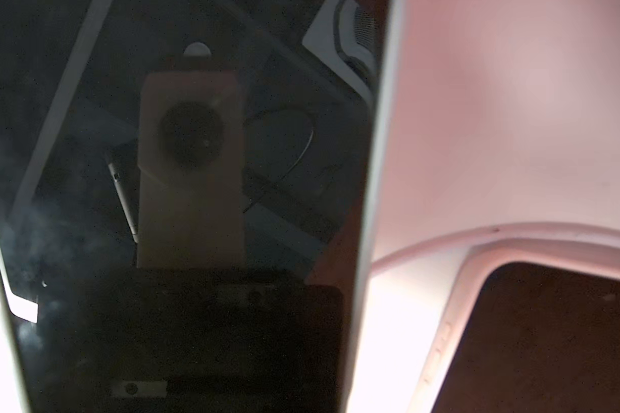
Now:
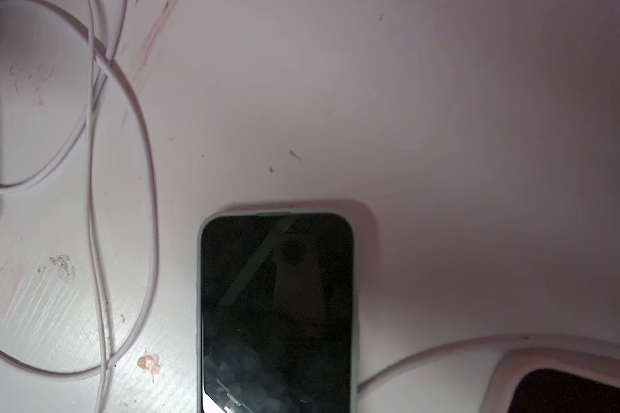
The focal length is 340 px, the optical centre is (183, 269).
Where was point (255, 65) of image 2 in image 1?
out of view
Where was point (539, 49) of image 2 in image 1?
out of view
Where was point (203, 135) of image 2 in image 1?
hidden
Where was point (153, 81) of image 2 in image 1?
out of view
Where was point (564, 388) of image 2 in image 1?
[532, 281]
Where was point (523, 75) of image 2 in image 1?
out of view
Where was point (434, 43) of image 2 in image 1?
out of view
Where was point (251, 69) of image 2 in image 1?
out of view
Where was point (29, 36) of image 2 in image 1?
out of view
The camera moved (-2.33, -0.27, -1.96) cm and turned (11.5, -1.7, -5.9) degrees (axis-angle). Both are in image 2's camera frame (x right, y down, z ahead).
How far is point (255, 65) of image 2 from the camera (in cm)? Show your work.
Match in image 1: out of view, so can't triangulate
Depth by eye ≈ 16.7 cm
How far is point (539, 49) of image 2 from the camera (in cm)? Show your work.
Match in image 1: out of view, so can't triangulate
Depth by eye ≈ 14.2 cm
